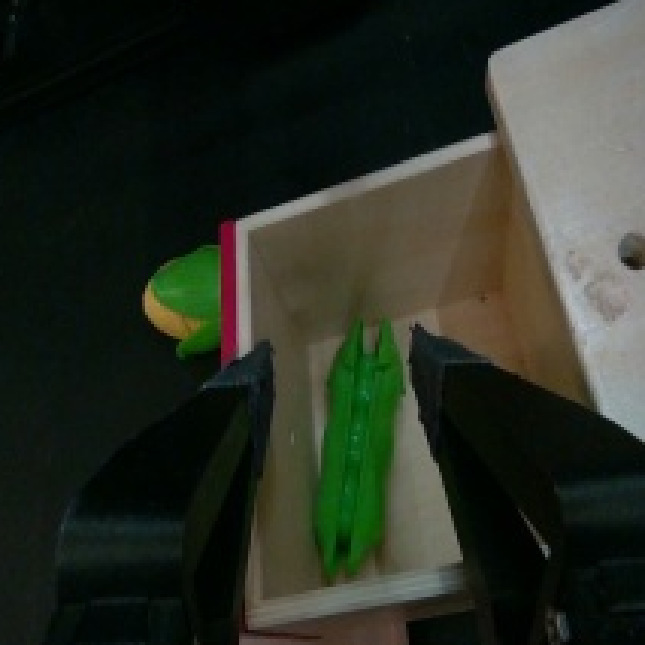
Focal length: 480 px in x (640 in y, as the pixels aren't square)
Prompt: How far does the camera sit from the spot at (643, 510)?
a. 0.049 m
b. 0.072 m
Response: b

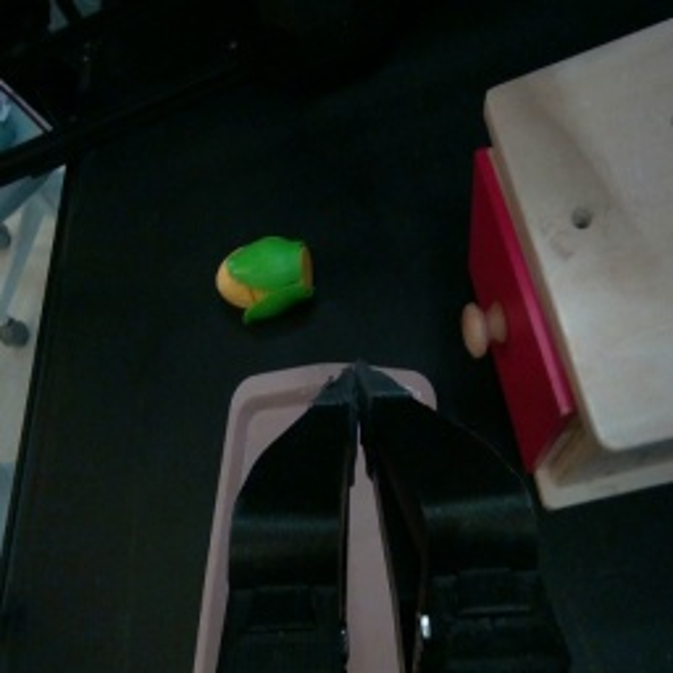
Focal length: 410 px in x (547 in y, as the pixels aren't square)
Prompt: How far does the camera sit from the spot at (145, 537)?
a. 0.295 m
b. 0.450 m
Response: a

